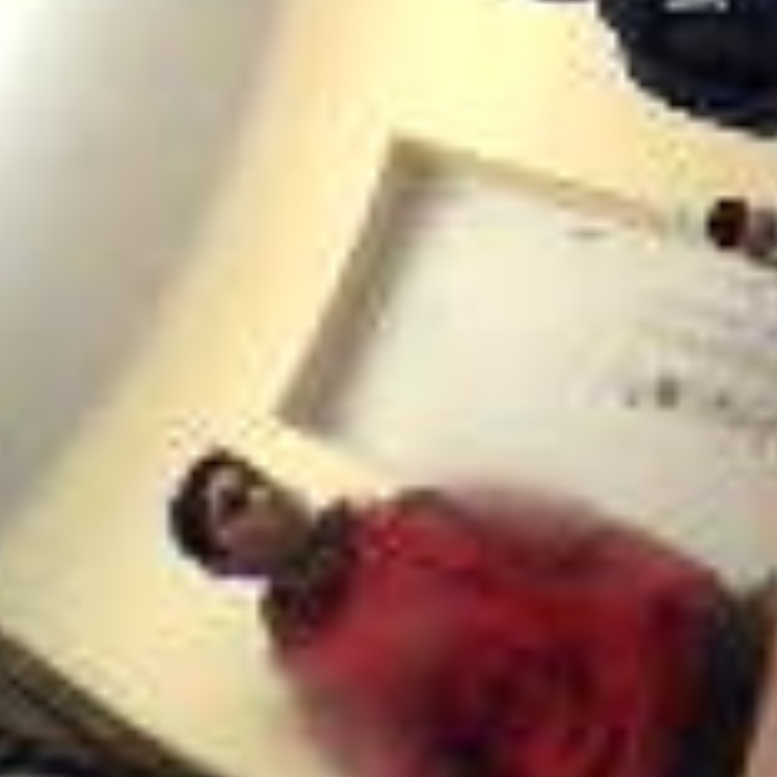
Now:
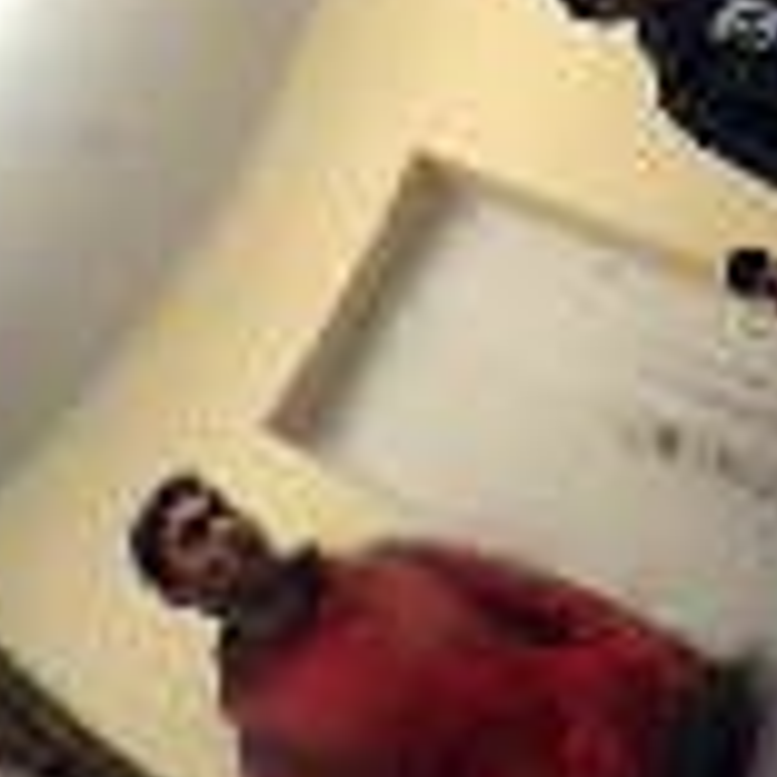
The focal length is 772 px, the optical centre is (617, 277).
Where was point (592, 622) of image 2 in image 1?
[617, 555]
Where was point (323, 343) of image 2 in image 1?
[323, 332]
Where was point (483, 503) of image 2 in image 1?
[487, 468]
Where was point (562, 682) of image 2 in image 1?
[592, 614]
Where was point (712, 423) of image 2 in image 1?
[707, 371]
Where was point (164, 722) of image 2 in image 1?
[210, 709]
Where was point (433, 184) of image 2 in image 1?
[413, 166]
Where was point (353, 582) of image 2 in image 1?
[388, 530]
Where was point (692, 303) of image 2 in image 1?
[676, 258]
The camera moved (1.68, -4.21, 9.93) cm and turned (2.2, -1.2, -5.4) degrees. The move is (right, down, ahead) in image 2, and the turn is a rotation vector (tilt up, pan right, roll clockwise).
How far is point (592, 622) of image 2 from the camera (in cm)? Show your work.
Match in image 1: (617, 555)
Lens distortion: too large to triangulate
Depth ≈ 114.9 cm
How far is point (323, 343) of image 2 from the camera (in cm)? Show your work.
Match in image 1: (323, 332)
Lens distortion: too large to triangulate
Depth ≈ 326.8 cm
